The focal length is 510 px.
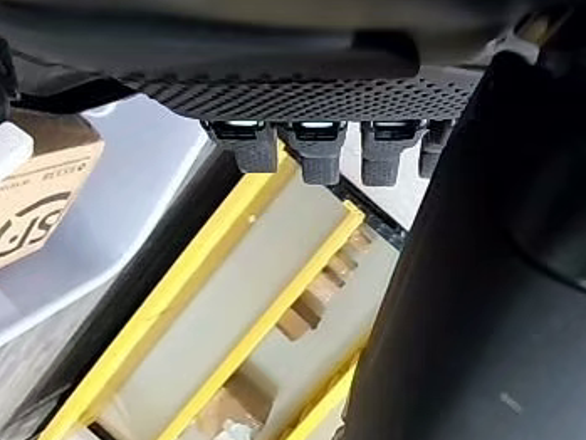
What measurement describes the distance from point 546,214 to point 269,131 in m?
0.097

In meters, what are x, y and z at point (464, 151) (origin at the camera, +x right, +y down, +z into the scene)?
(0.020, -0.008, 0.059)

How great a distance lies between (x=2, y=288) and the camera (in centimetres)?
45.0

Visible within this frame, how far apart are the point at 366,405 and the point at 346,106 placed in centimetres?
5.5

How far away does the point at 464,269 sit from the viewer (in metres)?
0.058

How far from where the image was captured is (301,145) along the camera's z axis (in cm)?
15.3

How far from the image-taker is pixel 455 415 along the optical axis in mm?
61

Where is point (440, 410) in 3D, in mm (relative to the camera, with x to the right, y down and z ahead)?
(19, 24, 63)

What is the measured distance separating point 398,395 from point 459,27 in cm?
4.7

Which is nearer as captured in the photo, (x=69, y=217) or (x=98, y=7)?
(x=98, y=7)

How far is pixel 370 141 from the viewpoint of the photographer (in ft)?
0.492

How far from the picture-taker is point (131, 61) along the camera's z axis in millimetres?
64

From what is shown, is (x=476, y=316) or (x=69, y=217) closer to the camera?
(x=476, y=316)

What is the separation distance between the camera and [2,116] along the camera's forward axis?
0.235 metres

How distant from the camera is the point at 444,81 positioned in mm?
82

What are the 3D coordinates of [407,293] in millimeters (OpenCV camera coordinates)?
(15, 10, 67)

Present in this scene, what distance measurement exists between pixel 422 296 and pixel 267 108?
5.2 cm

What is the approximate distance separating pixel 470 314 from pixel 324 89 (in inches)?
1.81

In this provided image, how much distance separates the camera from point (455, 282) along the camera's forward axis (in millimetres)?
59

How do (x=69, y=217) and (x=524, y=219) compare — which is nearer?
(x=524, y=219)

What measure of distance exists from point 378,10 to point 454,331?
37 mm
